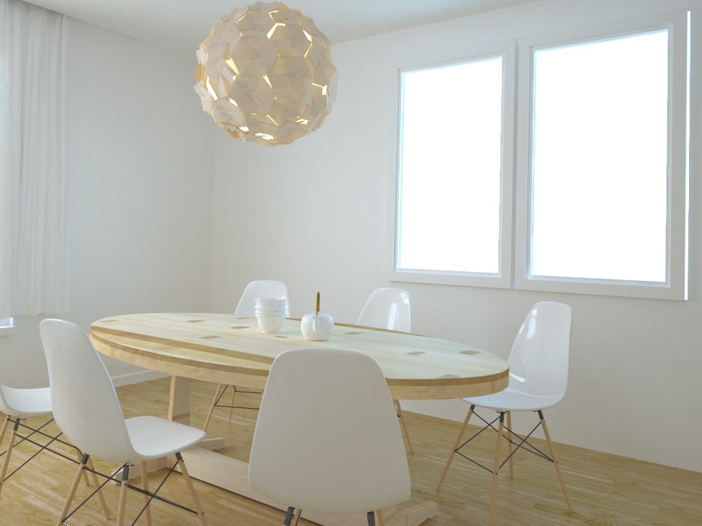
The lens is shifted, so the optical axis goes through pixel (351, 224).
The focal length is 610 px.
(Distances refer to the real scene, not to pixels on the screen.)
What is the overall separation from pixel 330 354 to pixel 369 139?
3171 millimetres

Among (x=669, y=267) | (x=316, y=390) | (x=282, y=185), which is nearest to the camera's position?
(x=316, y=390)

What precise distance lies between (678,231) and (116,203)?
3.85m

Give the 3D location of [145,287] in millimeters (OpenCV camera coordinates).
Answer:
(-1657, 511, 4897)

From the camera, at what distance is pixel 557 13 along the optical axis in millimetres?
3722

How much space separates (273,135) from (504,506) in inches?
76.5

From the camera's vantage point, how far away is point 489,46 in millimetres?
3925

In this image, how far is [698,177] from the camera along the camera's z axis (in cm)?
325

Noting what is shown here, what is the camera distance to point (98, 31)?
455 centimetres

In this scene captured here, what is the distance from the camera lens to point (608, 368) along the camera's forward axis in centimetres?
347

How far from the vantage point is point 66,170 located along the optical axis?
4.29 m

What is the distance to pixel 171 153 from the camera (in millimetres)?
5095

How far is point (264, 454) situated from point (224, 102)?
148 cm

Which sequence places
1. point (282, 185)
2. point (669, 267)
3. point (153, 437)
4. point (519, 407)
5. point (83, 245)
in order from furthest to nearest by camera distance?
point (282, 185) → point (83, 245) → point (669, 267) → point (519, 407) → point (153, 437)

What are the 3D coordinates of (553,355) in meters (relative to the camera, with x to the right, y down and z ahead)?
(0.94, 0.61, 2.83)

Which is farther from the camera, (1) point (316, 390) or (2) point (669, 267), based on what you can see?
(2) point (669, 267)

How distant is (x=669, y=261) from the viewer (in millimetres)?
3287

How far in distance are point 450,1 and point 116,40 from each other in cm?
257

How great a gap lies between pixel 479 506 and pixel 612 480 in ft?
2.69

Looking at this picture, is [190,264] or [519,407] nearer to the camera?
[519,407]

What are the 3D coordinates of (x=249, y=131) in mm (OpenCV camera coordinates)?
(-436, -404, 2617)

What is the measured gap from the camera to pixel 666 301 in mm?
3316

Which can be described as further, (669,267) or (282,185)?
(282,185)
